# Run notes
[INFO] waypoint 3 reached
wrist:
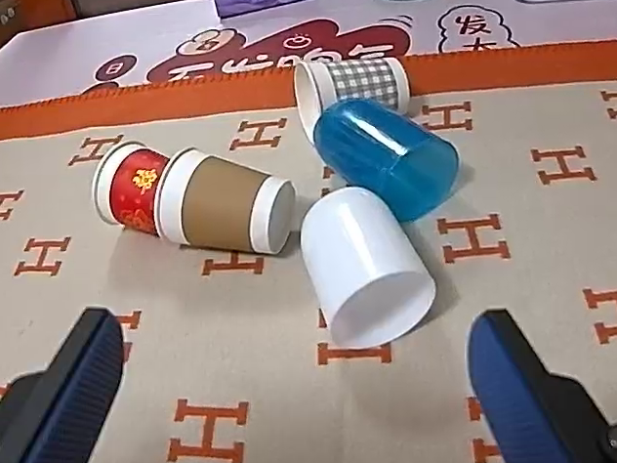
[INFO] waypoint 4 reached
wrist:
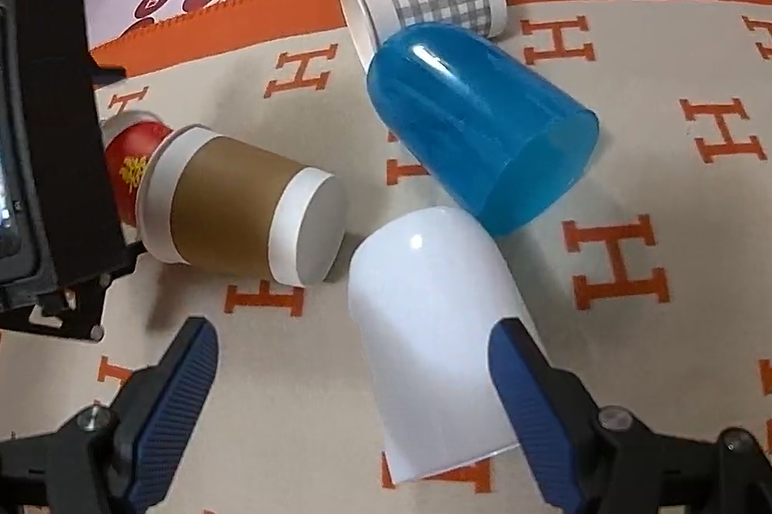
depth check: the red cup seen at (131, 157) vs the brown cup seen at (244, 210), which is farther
red cup
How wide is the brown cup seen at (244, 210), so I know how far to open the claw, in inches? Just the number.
2.4
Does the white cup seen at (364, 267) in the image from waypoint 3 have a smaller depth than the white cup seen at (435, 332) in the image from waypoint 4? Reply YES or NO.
NO
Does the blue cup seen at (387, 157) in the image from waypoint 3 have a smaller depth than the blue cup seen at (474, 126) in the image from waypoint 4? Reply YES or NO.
NO
